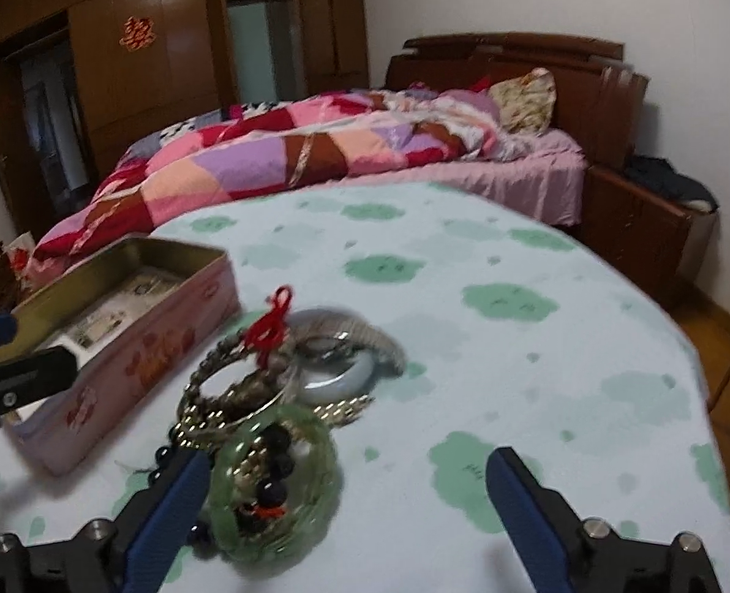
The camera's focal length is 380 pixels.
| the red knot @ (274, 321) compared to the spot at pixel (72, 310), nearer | the red knot @ (274, 321) |
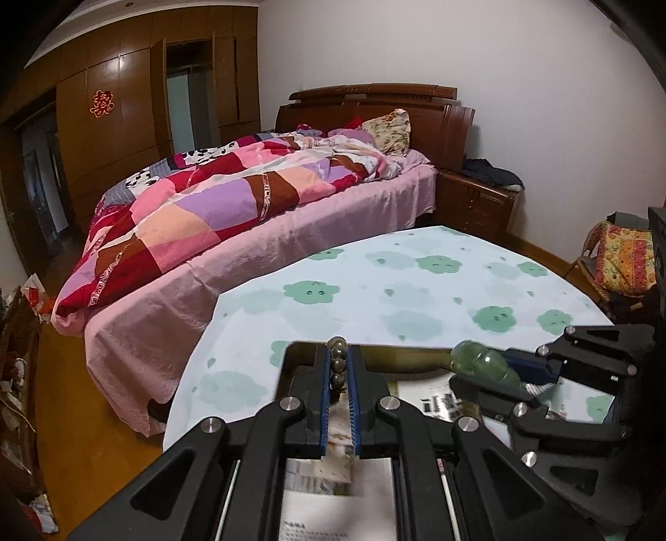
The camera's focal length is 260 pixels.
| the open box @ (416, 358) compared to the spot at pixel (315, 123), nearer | the open box @ (416, 358) |
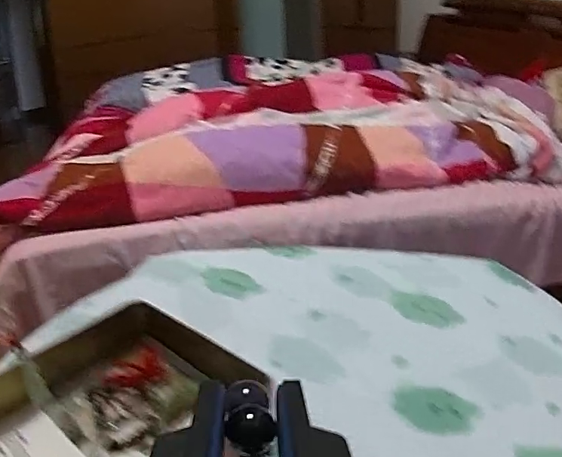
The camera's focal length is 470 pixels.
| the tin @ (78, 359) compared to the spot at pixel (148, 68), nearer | the tin @ (78, 359) |
